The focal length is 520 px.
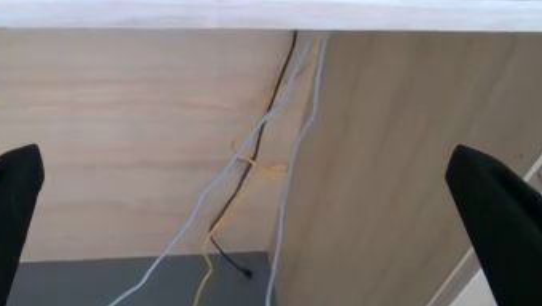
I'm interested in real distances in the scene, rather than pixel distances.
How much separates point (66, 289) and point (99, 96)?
0.485m

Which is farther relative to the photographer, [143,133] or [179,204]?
[179,204]

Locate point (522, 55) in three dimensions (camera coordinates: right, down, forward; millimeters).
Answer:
(191, -74, 432)

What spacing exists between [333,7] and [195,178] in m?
0.809

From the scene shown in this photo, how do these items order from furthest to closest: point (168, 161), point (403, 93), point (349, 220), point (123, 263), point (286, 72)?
1. point (123, 263)
2. point (168, 161)
3. point (286, 72)
4. point (349, 220)
5. point (403, 93)

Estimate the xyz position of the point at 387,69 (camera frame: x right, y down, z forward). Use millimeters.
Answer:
(134, -96, 643)

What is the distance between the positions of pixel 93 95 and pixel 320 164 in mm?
394

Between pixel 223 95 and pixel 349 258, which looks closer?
pixel 349 258

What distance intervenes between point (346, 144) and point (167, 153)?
0.372 meters

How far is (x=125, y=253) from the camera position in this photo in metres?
1.181

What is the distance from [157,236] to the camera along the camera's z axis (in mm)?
1154

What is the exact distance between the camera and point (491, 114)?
46.6 centimetres

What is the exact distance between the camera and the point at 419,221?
0.574 m

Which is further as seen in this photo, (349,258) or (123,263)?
(123,263)

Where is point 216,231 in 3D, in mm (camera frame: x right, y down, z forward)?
(-124, 177, 1153)

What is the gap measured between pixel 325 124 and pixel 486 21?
0.556 metres

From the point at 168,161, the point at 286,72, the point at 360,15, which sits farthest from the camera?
the point at 168,161

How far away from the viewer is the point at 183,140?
961 mm

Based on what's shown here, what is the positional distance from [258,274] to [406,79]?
0.721m

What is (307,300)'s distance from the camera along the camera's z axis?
37.00 inches

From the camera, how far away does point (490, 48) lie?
0.466 meters

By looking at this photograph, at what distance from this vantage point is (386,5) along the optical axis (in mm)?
267

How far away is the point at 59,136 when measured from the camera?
90.6 cm
